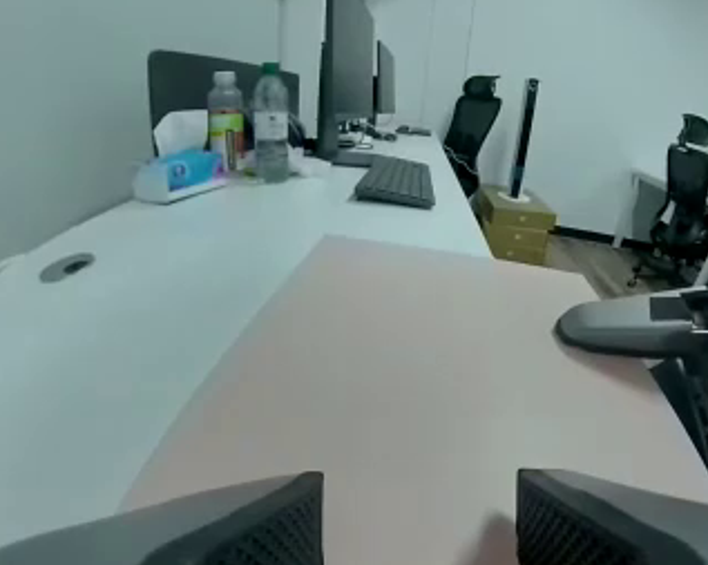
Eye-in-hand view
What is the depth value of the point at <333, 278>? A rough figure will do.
about 180mm
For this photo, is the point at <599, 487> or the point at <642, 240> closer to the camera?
the point at <599, 487>
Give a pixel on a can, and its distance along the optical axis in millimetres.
I don't see a can.
